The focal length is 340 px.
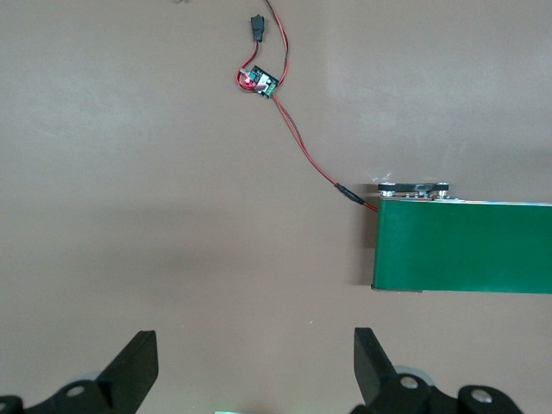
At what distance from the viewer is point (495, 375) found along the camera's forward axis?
0.652 m

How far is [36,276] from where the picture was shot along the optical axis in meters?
0.645

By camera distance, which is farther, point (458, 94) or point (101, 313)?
point (101, 313)

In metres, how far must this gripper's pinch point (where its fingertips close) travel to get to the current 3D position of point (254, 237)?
0.454

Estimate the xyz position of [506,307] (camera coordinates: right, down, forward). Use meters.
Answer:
(0.431, 0.183, 0.625)

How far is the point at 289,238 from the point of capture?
0.615 m

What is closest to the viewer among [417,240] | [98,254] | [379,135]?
[417,240]

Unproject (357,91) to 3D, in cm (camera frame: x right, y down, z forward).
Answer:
(13.3, -20.1, 56.4)

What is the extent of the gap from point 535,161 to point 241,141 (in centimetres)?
51.1

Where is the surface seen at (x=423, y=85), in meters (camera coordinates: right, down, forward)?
(0.243, -0.210, 0.559)

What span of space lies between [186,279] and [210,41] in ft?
1.401

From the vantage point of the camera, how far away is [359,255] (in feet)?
2.022

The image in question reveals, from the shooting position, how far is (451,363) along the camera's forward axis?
0.650 m

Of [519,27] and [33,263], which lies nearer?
[519,27]

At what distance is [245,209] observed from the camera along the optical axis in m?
0.608

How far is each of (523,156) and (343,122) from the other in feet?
1.041

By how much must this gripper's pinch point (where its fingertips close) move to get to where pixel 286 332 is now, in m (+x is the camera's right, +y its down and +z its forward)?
(0.026, 0.175, 0.485)

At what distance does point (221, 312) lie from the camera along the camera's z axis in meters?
0.646

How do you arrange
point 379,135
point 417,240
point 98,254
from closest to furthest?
1. point 417,240
2. point 379,135
3. point 98,254

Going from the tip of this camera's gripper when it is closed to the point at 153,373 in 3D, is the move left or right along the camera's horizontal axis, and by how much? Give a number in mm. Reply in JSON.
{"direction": "left", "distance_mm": 45}

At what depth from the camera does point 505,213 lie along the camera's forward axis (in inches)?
20.59

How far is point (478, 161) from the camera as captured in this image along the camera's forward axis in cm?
57.8

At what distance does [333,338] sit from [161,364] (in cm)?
35.0

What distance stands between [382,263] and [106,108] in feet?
1.783

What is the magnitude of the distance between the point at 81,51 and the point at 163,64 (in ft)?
0.469

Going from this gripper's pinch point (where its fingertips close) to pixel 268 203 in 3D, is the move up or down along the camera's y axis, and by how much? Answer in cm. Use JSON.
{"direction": "up", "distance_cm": 7.4}
